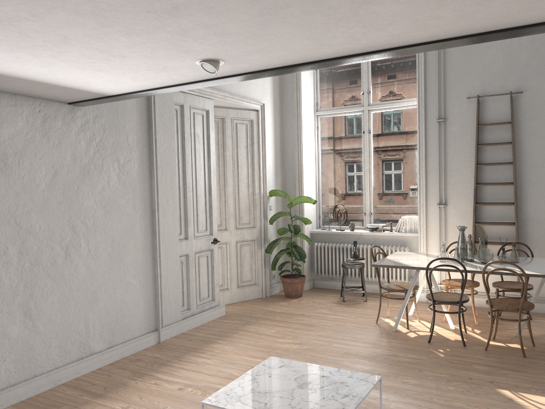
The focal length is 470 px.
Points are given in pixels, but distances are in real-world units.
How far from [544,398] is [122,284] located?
3826 millimetres

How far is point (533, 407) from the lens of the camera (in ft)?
11.4

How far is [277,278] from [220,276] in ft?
3.74

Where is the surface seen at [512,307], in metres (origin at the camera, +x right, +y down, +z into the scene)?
(2.33, 0.96, 4.58)

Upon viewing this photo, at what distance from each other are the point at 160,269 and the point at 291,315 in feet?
6.18

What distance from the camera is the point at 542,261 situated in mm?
5194

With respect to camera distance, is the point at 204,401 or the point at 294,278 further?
the point at 294,278

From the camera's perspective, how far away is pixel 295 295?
7.04 m

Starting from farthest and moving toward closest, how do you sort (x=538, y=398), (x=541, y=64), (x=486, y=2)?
(x=541, y=64) > (x=538, y=398) > (x=486, y=2)

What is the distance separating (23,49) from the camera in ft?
8.56

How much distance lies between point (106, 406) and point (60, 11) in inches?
114

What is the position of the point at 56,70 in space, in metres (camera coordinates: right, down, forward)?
(-1.40, -0.90, 3.06)

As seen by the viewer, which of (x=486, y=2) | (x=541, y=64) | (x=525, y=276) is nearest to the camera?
(x=486, y=2)

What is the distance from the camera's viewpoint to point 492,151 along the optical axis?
20.1 feet

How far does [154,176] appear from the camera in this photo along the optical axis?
5.07 m

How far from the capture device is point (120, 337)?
15.5 feet

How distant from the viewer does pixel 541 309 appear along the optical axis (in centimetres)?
593

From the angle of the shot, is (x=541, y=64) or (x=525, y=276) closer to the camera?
(x=525, y=276)

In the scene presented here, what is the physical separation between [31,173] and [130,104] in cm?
133

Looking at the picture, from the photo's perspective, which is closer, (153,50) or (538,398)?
(153,50)

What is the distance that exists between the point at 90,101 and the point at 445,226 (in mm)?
4758

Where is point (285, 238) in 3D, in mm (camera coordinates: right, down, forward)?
(187, 453, 7065)

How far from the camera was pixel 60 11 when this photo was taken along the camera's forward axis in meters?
2.07
